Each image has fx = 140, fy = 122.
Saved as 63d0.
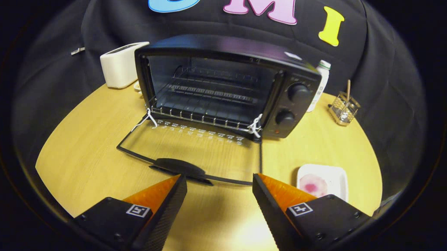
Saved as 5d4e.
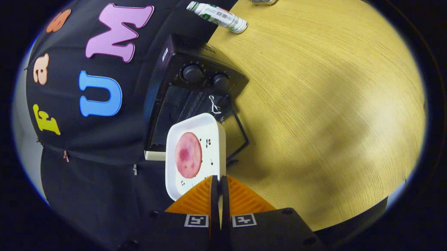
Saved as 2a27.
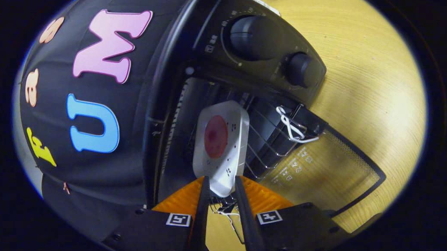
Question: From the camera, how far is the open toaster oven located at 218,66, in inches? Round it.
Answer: Roughly 3 in

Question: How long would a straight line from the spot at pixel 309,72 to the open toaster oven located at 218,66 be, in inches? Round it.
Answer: Roughly 3 in

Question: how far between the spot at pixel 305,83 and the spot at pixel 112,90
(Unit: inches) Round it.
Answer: Roughly 25 in

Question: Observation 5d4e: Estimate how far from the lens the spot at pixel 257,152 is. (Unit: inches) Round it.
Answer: Roughly 11 in

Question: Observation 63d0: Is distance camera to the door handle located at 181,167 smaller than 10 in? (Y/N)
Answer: Y

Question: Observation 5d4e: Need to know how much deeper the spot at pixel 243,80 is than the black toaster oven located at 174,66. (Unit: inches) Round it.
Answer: Roughly 4 in

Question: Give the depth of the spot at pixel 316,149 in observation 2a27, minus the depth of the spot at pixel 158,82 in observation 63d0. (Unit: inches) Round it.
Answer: -4 in

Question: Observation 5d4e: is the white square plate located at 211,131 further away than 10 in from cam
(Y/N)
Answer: N

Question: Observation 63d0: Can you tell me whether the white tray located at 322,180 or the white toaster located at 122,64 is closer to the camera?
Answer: The white tray

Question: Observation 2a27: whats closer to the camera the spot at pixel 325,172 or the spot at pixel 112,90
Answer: The spot at pixel 325,172

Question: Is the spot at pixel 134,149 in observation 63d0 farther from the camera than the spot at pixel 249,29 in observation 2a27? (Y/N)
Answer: Y

